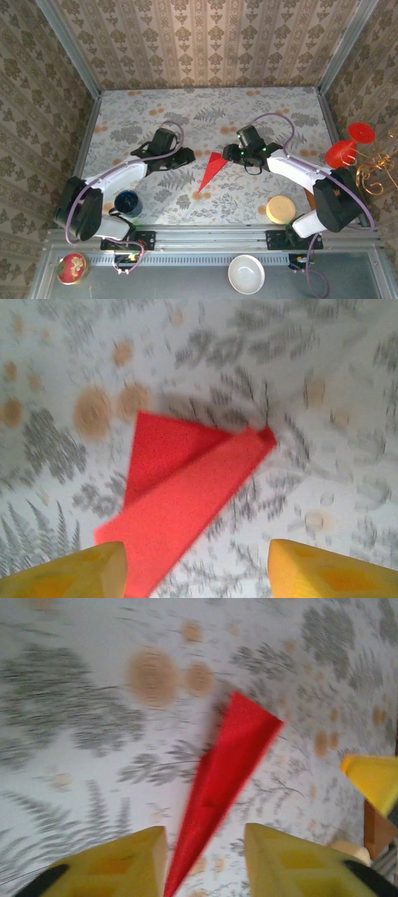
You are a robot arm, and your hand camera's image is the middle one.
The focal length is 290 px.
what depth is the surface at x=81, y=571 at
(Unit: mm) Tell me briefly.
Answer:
The surface at x=81, y=571 appears at a camera distance of 71 millimeters.
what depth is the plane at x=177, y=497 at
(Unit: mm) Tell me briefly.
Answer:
The plane at x=177, y=497 appears at a camera distance of 164 millimeters.
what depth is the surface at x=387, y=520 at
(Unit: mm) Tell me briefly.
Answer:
The surface at x=387, y=520 appears at a camera distance of 140 millimeters.
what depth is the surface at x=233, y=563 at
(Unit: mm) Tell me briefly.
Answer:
The surface at x=233, y=563 appears at a camera distance of 176 millimeters.
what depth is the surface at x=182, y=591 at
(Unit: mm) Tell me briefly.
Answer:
The surface at x=182, y=591 appears at a camera distance of 193 millimeters.
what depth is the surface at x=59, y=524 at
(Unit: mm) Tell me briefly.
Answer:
The surface at x=59, y=524 appears at a camera distance of 246 millimeters.
